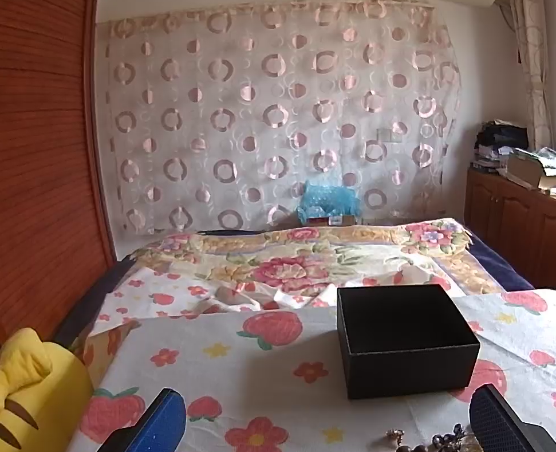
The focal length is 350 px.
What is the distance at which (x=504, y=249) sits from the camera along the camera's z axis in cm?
176.3

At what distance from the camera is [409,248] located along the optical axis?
137.0 cm

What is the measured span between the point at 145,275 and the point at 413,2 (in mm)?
2199

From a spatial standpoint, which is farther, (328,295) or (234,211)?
(234,211)

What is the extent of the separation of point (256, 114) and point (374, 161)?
79.4cm

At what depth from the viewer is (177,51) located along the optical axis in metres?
1.960

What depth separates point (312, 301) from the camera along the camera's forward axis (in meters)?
0.989

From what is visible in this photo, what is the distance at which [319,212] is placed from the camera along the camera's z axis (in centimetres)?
211.9

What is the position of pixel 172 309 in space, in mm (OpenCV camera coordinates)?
(-313, 231, 974)

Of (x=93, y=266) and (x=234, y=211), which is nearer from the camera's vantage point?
(x=93, y=266)

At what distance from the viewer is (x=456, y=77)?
6.488 feet

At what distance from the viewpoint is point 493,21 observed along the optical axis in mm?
1848

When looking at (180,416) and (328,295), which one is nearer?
(180,416)

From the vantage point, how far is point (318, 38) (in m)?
1.954

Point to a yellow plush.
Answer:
(8, 417)

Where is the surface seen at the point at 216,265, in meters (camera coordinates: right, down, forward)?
(-0.239, 0.146, 1.337)

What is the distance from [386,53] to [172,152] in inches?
57.58

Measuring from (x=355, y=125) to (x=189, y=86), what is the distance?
106.1 cm
